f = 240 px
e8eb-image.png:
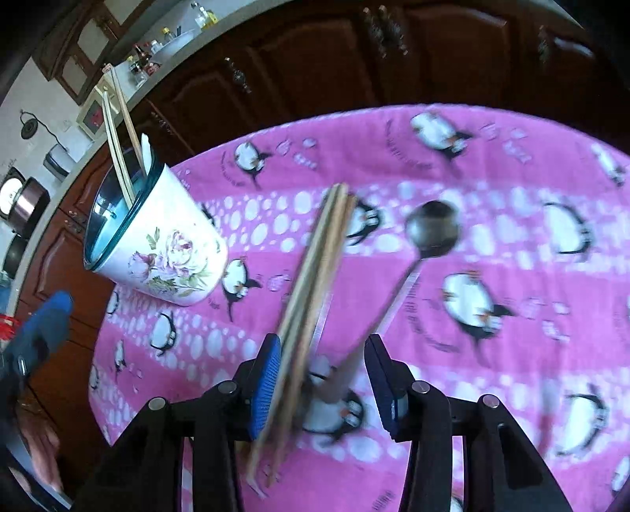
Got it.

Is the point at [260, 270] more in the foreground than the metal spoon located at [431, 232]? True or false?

false

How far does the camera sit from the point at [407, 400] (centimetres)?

approximately 7.2 cm

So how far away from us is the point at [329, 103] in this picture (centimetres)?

approximately 55.7 cm

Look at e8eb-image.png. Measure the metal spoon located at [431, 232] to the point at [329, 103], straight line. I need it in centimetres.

approximately 61.3 cm

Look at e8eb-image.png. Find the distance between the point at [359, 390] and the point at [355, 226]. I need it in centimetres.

approximately 12.3 cm

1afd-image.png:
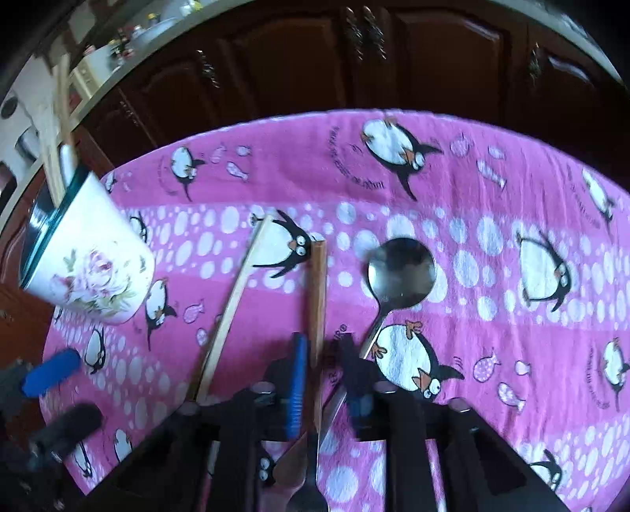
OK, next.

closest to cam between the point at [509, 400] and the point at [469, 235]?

the point at [509, 400]

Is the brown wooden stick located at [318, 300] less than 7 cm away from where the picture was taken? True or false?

false

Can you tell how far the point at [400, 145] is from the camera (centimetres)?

approximately 13.8 cm

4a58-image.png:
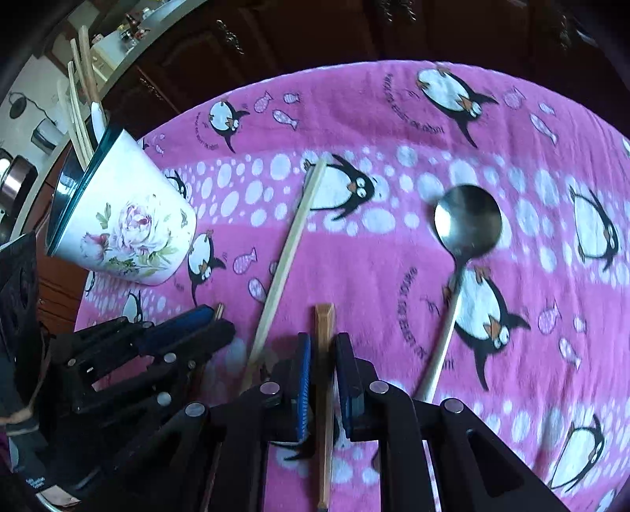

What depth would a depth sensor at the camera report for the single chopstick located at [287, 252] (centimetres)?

approximately 14.5 cm

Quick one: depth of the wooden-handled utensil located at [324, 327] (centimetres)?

approximately 12.2 cm

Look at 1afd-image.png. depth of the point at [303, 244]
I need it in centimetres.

approximately 16.3 cm

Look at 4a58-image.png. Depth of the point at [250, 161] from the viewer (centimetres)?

approximately 18.7 cm

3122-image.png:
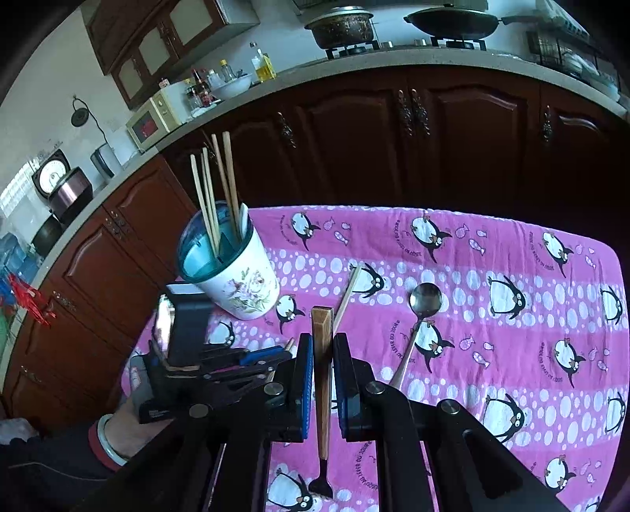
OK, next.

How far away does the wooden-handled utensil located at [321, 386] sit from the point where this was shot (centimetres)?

approximately 11.8 cm

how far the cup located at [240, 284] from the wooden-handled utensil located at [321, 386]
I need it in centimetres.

approximately 20.2 cm

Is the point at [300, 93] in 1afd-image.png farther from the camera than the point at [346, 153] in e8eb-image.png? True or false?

true

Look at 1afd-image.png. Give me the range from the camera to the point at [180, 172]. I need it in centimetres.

approximately 19.8 cm

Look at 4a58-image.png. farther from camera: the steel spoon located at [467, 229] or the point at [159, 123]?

the point at [159, 123]

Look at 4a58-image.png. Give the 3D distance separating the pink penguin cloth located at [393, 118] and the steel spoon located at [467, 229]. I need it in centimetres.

approximately 8.6 cm

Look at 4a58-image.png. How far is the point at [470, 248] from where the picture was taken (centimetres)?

approximately 11.3 cm

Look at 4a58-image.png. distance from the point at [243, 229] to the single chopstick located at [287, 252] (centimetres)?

approximately 4.7 cm

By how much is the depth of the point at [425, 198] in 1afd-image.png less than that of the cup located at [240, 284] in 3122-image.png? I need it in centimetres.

14.9 cm

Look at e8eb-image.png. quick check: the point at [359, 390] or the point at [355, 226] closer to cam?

the point at [359, 390]

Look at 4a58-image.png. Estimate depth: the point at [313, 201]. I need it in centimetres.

approximately 15.6 cm

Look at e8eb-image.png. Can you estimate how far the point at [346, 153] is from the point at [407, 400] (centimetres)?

approximately 19.7 cm

